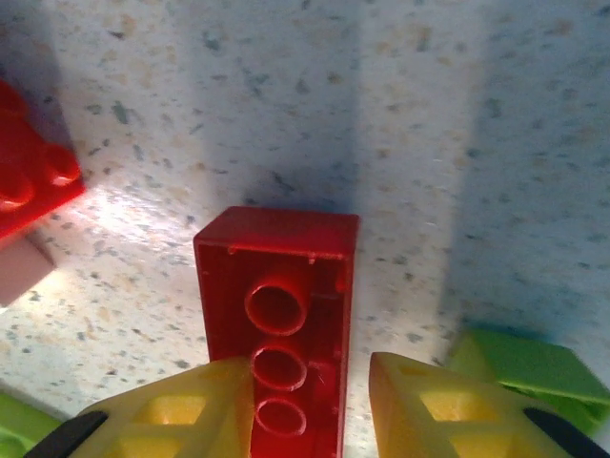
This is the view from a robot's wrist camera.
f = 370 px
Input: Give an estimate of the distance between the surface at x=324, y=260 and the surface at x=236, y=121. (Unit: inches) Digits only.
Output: 1.5
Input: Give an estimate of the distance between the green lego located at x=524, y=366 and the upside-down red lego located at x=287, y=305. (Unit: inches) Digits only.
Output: 2.4
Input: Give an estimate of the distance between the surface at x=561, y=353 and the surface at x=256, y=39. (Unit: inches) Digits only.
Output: 4.4
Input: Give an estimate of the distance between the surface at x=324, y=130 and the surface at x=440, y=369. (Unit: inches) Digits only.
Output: 2.3
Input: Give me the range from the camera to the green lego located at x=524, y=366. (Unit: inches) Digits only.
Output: 3.6
